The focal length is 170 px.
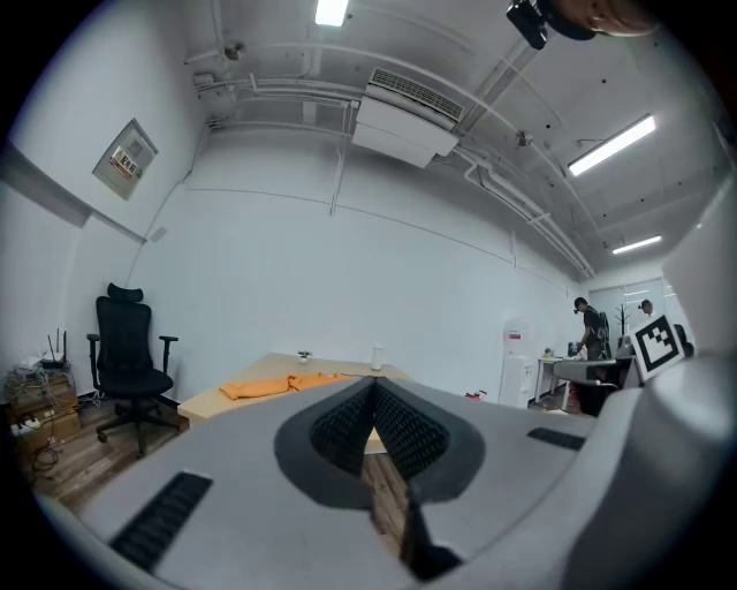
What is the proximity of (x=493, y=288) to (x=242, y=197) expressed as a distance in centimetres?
297.9

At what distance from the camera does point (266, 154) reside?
1398 millimetres

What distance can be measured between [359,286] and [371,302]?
172mm

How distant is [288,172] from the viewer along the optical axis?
1.445 metres

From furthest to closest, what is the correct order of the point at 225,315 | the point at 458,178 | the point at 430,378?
the point at 458,178
the point at 430,378
the point at 225,315

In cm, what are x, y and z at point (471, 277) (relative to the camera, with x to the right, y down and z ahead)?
(117.2, -19.6, 188.1)

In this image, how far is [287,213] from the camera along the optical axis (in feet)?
4.585

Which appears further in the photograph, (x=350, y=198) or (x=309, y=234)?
(x=350, y=198)

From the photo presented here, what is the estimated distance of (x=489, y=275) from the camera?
6.500 feet

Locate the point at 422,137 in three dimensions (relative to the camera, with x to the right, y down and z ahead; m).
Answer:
(0.489, -1.529, 1.327)

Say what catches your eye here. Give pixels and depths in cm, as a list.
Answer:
- thin orange strip (271,386): 59.0 cm

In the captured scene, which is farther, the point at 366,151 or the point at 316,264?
the point at 366,151

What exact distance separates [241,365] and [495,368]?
8.876 ft

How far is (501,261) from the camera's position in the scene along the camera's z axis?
209.4 centimetres

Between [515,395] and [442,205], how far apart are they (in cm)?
250.3

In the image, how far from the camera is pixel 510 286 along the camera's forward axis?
82.12 inches

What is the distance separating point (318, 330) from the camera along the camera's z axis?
134.5 centimetres

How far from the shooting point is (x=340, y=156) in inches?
60.32
